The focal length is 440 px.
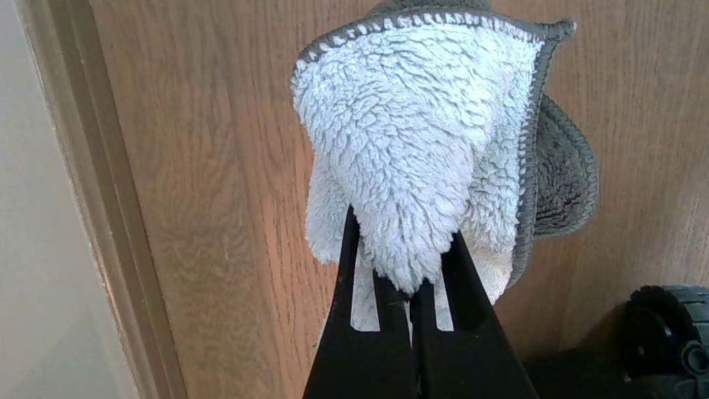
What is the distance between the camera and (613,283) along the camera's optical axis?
0.518m

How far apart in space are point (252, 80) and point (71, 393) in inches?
13.43

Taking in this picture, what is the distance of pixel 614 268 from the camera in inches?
20.13

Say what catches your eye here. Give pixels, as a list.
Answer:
- cloth [413,124]

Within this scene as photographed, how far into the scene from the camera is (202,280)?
1.722ft

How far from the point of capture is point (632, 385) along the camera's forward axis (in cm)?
35.7

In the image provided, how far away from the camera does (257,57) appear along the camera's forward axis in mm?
430

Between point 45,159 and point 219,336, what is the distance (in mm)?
293

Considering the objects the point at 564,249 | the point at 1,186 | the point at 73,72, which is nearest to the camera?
the point at 1,186

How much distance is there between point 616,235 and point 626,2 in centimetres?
24.3

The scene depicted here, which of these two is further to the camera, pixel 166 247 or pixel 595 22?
pixel 166 247

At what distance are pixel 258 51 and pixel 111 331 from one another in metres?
0.327

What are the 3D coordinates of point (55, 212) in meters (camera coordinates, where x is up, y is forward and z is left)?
(-0.011, 0.383, 0.259)

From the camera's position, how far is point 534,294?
1.730ft

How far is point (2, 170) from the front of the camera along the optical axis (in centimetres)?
32.8

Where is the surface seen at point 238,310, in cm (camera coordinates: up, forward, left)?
(-13.7, 54.2, 14.4)

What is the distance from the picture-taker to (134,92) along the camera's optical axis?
17.34 inches

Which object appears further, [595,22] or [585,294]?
[585,294]
